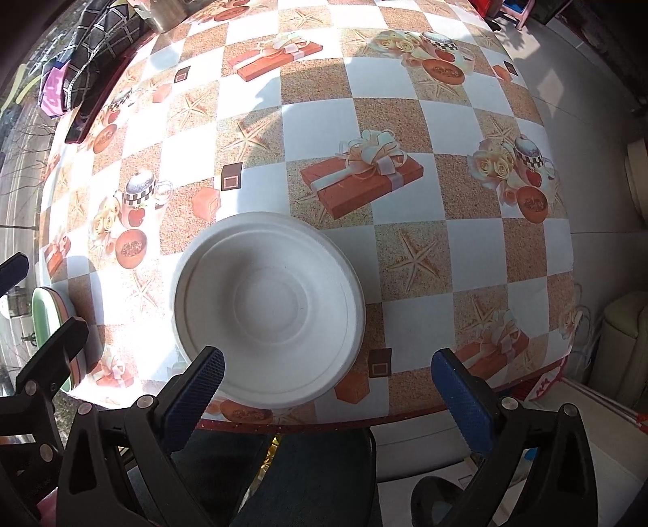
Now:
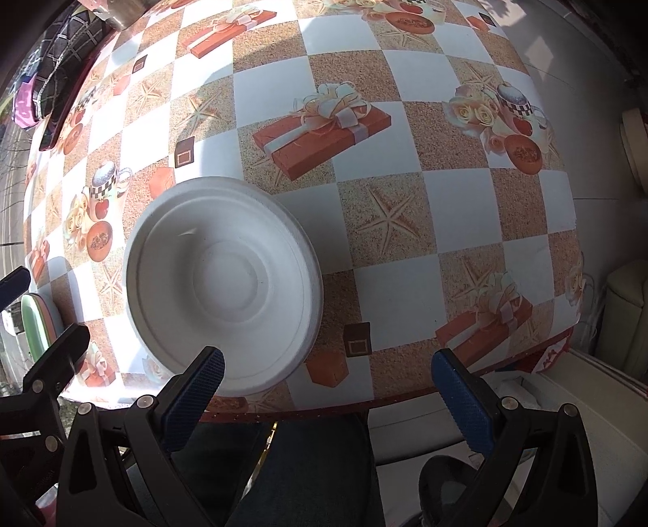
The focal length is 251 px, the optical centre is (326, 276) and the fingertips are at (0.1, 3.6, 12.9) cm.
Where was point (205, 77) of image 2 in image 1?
[253, 103]
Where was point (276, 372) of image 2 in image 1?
[315, 389]
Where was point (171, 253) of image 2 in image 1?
[218, 276]
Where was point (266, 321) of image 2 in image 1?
[303, 342]
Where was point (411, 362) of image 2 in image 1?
[423, 384]
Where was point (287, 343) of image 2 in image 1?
[327, 363]
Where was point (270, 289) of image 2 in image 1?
[309, 314]
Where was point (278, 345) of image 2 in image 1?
[316, 364]
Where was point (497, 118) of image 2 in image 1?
[512, 171]
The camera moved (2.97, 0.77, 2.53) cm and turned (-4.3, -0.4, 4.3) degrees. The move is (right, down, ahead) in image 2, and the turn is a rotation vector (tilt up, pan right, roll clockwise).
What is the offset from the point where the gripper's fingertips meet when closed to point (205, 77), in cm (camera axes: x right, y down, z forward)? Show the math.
Same point in image 1: (253, 103)
Lens distortion: too large to triangulate
Estimated depth ≈ 15.8 cm
Right of the camera ≈ -11.4 cm
Down from the camera ≈ -18.7 cm
Offset = (right, down, depth) - fingertips = (-11.4, -18.7, 15.8) - (0.1, 3.6, 12.9) = (-11.5, -22.3, 2.9) cm
Between the fingers? no
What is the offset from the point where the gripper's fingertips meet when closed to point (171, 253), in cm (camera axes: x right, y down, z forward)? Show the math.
Same point in image 1: (218, 276)
Lens distortion: too large to triangulate
Estimated depth ≈ 15.6 cm
Right of the camera ≈ -11.2 cm
Down from the camera ≈ -1.7 cm
Offset = (right, down, depth) - fingertips = (-11.2, -1.7, 15.6) - (0.1, 3.6, 12.9) = (-11.3, -5.3, 2.7) cm
Between the fingers? no
